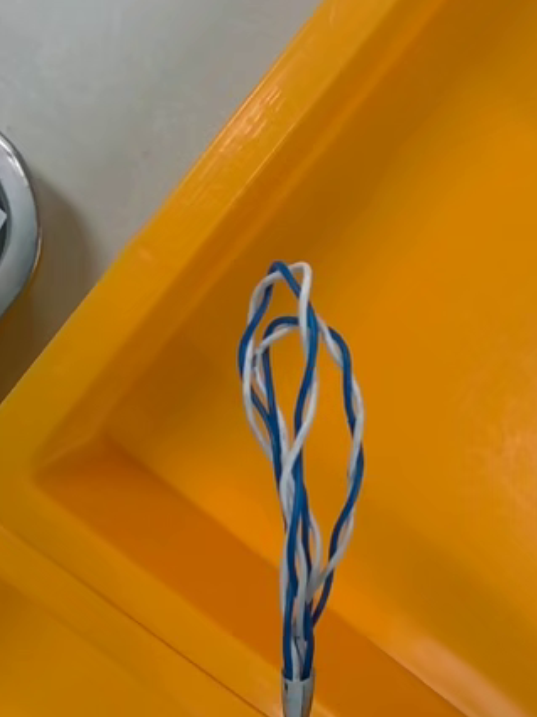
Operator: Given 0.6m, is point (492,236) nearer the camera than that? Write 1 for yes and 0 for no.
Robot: 1
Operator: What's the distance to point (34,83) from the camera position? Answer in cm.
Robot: 25.4
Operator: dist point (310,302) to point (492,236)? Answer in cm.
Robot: 7.4
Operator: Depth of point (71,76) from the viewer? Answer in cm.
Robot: 25.4
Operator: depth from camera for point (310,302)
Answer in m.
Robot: 0.258
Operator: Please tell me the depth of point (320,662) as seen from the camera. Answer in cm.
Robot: 23.1
